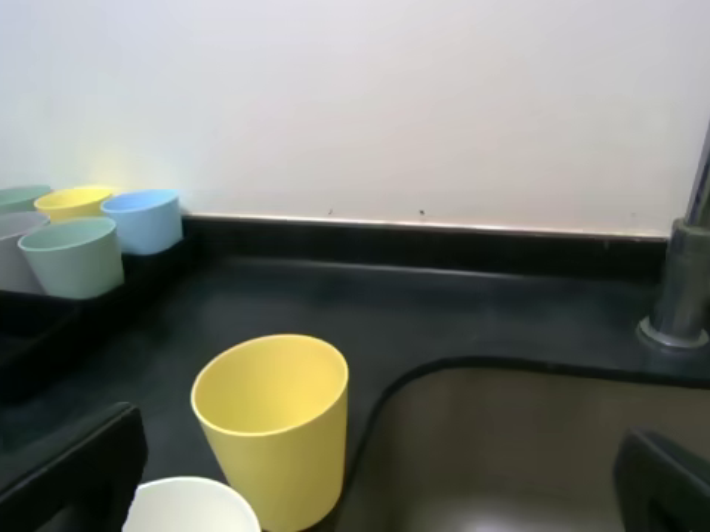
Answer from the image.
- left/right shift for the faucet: 23.9 cm to the right
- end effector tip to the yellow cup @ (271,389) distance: 19.3 cm
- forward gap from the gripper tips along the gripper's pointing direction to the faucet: 25.4 cm
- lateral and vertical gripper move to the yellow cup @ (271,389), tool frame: 6.5 cm to the left; 11.5 cm down
